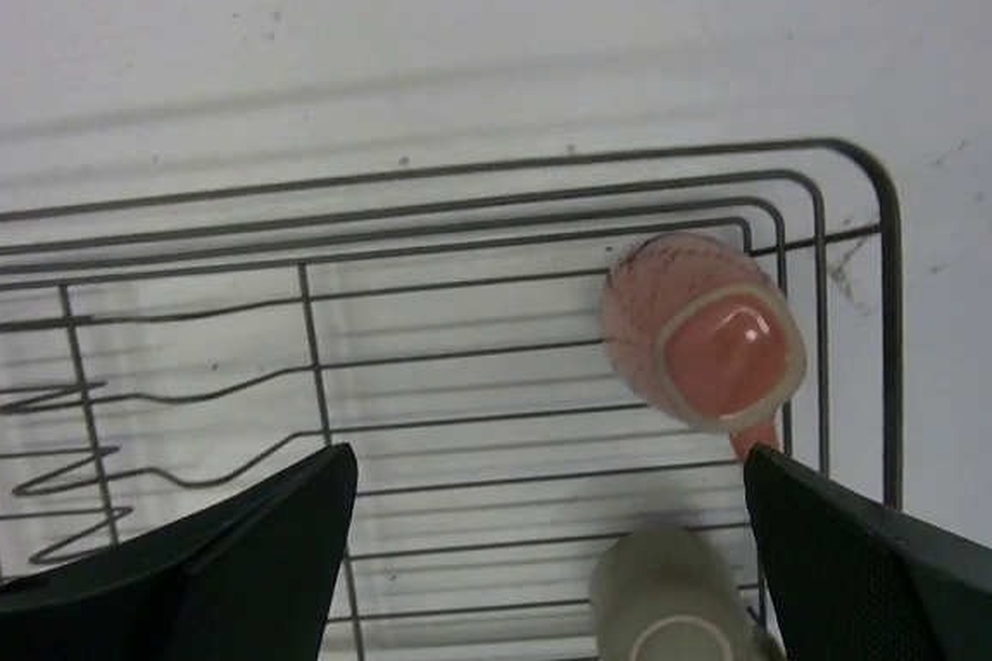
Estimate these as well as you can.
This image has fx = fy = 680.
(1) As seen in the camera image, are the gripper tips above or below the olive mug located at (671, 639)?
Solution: In the camera image, the gripper tips are above the olive mug located at (671, 639).
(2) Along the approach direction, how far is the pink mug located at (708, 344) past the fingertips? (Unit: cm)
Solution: That'd be 4.6 cm.
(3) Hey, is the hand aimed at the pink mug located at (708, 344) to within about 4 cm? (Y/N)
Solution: N.
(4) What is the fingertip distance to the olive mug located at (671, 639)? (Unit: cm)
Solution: Approximately 14.7 cm.
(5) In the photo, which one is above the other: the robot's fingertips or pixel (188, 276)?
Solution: In the photo, pixel (188, 276) is above the robot's fingertips.
